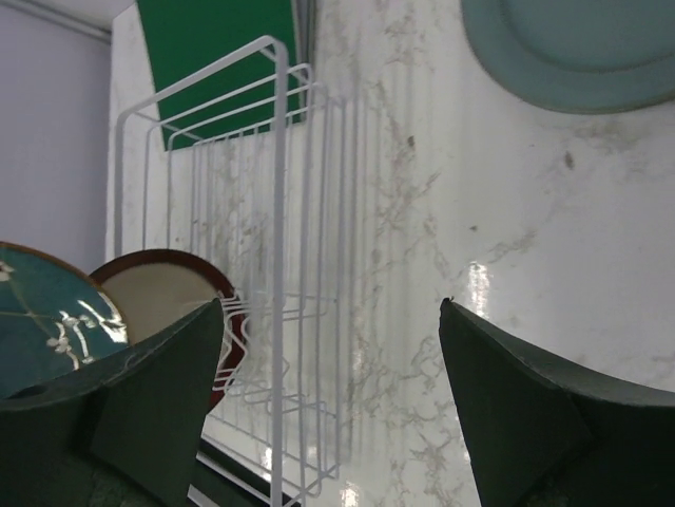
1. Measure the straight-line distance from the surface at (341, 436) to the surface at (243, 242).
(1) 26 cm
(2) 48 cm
1
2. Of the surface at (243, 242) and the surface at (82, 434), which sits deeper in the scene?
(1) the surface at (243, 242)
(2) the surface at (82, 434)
1
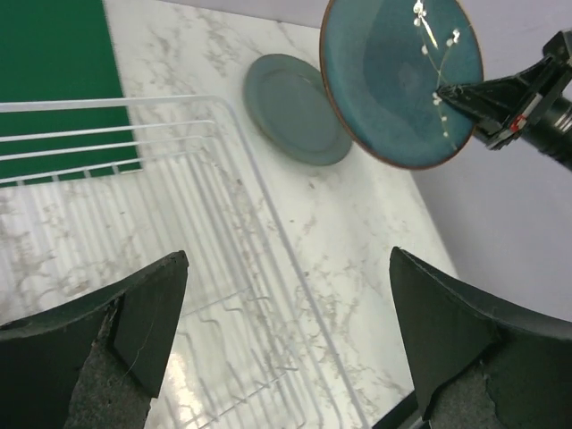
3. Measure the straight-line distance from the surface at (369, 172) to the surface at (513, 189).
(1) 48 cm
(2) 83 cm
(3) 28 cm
3
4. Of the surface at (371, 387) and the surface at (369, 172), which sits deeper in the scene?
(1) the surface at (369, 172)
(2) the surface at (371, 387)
1
